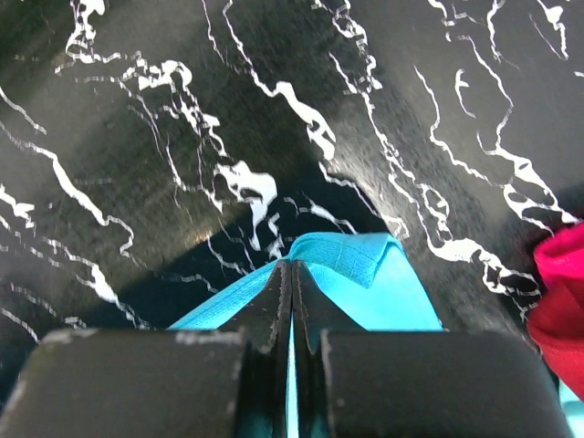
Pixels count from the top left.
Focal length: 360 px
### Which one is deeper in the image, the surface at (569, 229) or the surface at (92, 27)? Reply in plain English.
The surface at (569, 229) is farther.

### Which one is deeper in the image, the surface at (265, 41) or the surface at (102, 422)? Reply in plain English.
The surface at (265, 41) is farther.

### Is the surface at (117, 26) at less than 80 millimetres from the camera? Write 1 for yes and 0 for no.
0

